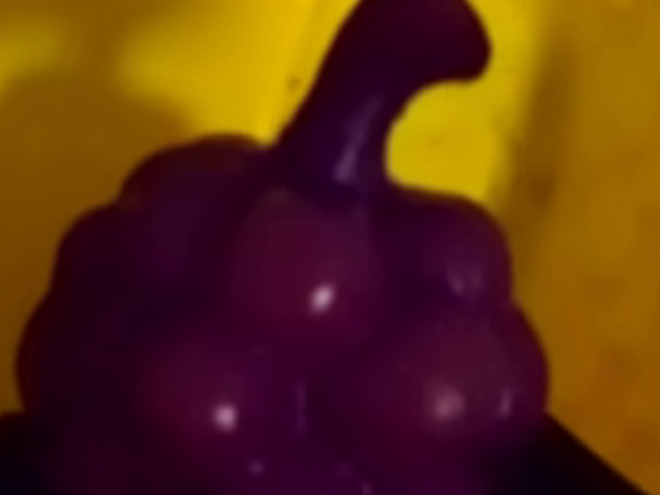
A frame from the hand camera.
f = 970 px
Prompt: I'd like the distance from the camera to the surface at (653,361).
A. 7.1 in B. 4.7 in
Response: A. 7.1 in

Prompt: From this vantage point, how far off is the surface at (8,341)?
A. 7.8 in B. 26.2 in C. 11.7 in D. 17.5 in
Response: A. 7.8 in

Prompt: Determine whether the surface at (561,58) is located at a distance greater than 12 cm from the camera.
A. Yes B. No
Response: A. Yes

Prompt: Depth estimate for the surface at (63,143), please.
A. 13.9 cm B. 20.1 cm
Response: B. 20.1 cm

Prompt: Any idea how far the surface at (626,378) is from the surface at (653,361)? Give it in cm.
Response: 0.8 cm.

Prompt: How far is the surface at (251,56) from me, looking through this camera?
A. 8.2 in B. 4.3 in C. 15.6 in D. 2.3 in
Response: A. 8.2 in

